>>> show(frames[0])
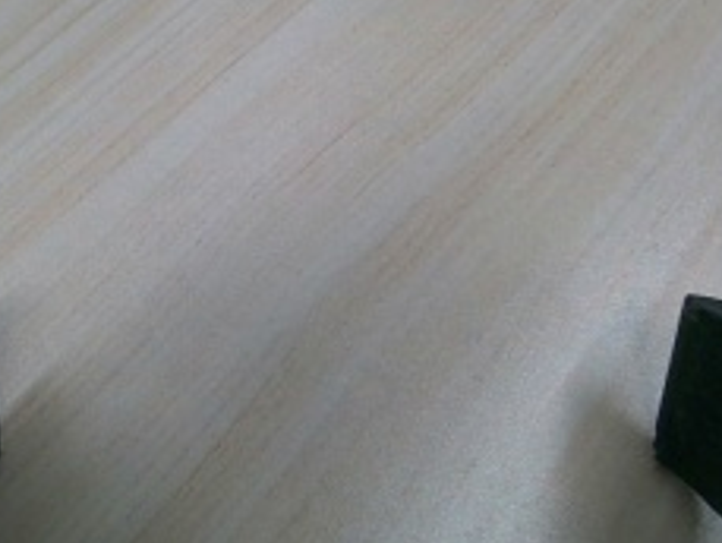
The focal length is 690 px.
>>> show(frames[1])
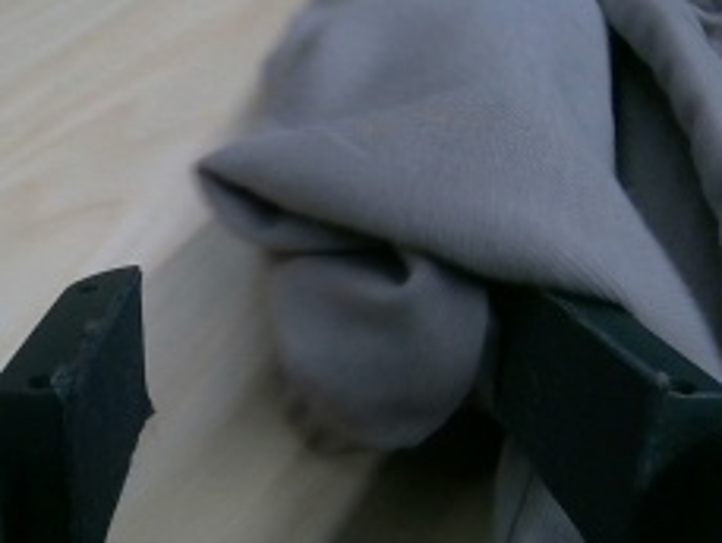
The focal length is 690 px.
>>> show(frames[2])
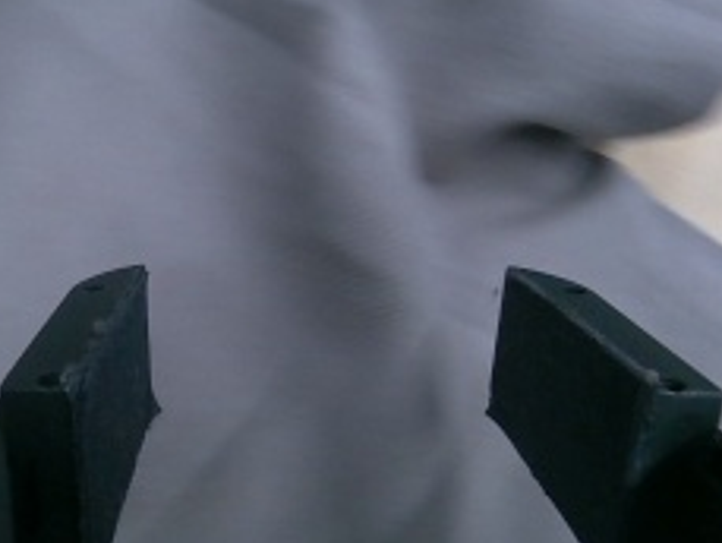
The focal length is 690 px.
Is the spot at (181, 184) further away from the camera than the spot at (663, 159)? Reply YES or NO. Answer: NO
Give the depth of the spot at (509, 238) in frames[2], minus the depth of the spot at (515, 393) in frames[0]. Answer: 3.8 cm
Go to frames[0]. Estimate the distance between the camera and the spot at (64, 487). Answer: 9.0 cm
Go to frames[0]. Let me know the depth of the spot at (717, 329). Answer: 8.3 cm
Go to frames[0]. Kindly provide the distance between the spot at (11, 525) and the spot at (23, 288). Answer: 3.6 cm
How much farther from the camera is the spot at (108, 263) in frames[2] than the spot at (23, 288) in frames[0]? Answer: 3.3 cm
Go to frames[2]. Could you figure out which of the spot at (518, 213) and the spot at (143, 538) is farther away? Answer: The spot at (518, 213)
